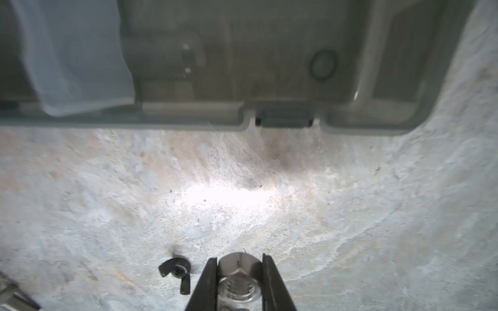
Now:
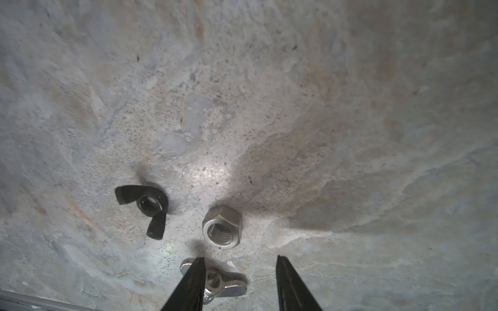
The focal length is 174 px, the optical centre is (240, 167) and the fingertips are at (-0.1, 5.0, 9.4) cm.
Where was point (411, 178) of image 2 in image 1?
[338, 244]
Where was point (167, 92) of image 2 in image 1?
[189, 206]
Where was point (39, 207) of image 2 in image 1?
[92, 275]
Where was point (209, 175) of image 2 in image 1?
[218, 248]
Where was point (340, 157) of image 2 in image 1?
[296, 235]
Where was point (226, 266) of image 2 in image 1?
[234, 304]
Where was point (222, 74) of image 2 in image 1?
[221, 198]
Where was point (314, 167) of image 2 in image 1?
[282, 241]
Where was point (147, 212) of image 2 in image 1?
[177, 276]
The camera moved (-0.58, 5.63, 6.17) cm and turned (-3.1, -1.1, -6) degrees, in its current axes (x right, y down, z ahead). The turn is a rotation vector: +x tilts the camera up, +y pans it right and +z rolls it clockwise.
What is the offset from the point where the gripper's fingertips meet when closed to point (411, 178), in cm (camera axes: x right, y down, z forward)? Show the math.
Match in image 1: (338, 244)
Lens distortion: small
With the camera's turn undone = (338, 244) rotated by (3.1, 1.1, 6) degrees = (332, 244)
Parallax in x = 332 - 411 = -79 px
Pixels from centre = 332 - 240 = 92 px
Depth = (focal length * move right - pixels from centre * move ahead) / parallax = (174 * (-0.58) - 92 * 6.17) / (-79) = (-100.92 - 567.64) / (-79) = -668.56 / (-79) = 8.5 cm
Right of the camera = (x - centre x) * depth / focal length = (411 - 240) * 8.5 / 174 = 8.4 cm
Down from the camera = (y - centre y) * depth / focal length = (178 - 167) * 8.5 / 174 = 0.5 cm
From the fingertips = (right, down, depth) - fingertips = (8.4, 0.5, 8.5) - (-0.1, 5.0, 9.4) = (8.5, -4.5, -0.9) cm
Would closing now pinch that exact spot? no
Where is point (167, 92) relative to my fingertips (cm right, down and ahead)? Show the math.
Match in image 1: (189, 206)
Lens distortion: small, but non-square pixels can throw off triangulation
Depth by eye ~ 9.2 cm
Right of the camera ~ -3.9 cm
Down from the camera ~ -3.7 cm
From the fingertips = (right, down, depth) - fingertips = (-3.9, -3.7, 9.2) - (-0.1, 5.0, 9.4) = (-3.8, -8.7, -0.2) cm
Would closing now pinch that exact spot? no
